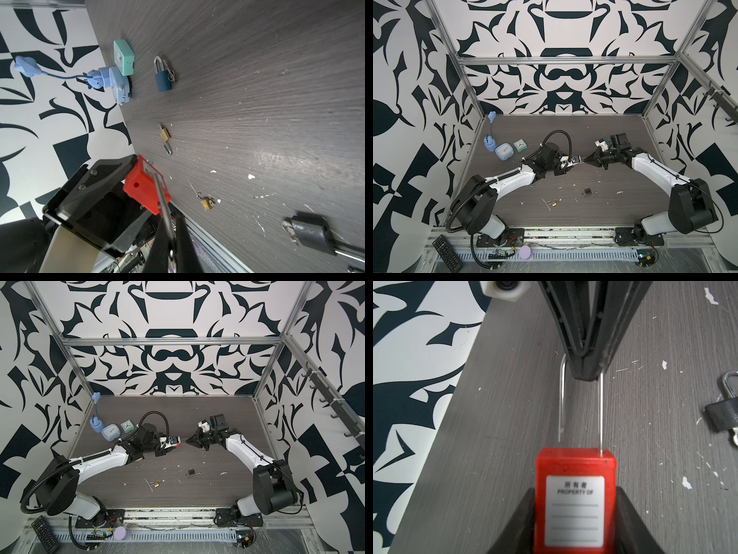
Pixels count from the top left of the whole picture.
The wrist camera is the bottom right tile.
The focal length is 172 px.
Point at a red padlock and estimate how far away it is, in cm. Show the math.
Position in the image: (575, 463)
Edge pixels: (535, 465), (616, 467)
Size in pixels = √((616 − 535)² + (467 − 465)²) = 81 px
Real size ≈ 3.8 cm
Depth = focal length × real size / size in pixels = 172 × 3.8 / 81 = 8.1 cm
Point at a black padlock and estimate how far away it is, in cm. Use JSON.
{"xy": [730, 413], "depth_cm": 17.5}
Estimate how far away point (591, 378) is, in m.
0.098
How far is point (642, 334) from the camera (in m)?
0.267
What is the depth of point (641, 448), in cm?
21.0
